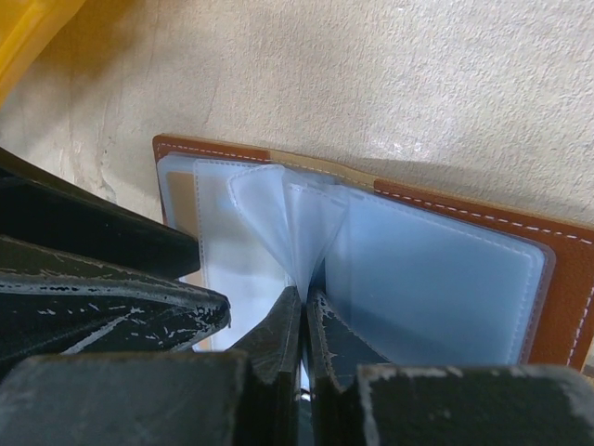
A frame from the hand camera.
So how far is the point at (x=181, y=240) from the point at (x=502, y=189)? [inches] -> 4.3
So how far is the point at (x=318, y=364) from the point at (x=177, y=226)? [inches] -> 4.0
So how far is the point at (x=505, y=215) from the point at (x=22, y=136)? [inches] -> 10.1
